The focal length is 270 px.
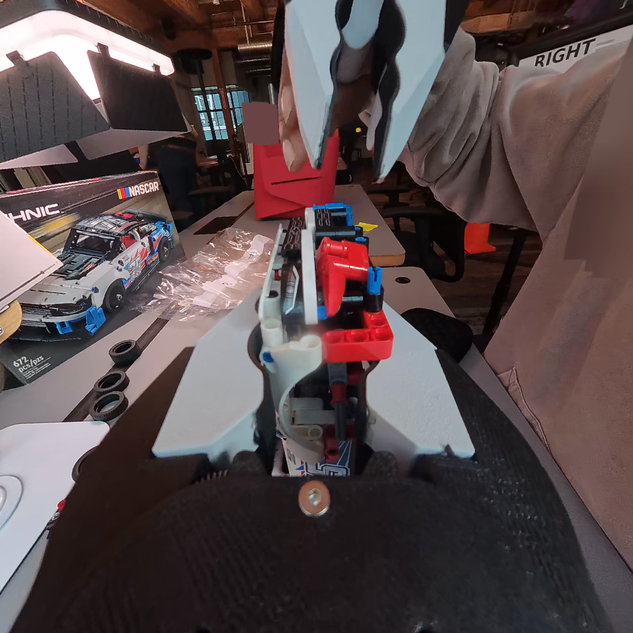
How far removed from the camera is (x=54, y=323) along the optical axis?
44.6 centimetres

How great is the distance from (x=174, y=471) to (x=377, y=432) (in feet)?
0.160

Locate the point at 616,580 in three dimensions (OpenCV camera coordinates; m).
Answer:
(0.237, 0.208, 0.210)

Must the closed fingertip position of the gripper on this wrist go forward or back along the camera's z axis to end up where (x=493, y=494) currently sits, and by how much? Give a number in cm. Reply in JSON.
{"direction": "back", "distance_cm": 9.8}

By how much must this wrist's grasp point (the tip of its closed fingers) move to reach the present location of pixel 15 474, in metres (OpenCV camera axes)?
(-0.345, 0.196, 0.152)

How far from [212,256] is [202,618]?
2.243ft

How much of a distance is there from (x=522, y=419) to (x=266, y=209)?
38.06 inches

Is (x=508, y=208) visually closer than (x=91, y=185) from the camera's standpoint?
Yes

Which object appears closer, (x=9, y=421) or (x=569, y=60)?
(x=9, y=421)

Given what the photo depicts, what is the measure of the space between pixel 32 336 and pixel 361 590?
598mm

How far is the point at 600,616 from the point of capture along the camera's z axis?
0.041 meters

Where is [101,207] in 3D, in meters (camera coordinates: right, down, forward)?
(-0.388, -0.197, 0.480)

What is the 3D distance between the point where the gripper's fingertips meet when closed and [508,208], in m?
0.355

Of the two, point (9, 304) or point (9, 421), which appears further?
point (9, 421)

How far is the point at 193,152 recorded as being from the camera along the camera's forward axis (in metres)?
2.564

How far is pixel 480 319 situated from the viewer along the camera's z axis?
5.429 feet

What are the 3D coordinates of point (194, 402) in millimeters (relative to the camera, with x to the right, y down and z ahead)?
(-34, 24, 73)

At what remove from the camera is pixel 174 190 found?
8.203 ft

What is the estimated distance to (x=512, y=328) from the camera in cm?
36.9

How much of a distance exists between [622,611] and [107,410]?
54.3 centimetres

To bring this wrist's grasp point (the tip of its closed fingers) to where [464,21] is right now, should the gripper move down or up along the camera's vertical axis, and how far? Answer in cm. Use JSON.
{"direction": "up", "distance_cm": 526.8}

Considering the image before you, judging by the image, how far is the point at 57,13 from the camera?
0.256 m

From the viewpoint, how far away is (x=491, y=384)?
374 millimetres

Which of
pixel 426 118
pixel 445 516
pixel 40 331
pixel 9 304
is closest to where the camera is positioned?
pixel 445 516

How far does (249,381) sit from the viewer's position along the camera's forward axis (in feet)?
0.261

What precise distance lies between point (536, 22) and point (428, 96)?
24.271 ft

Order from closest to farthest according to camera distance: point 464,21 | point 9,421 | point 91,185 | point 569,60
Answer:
point 9,421 < point 91,185 < point 569,60 < point 464,21
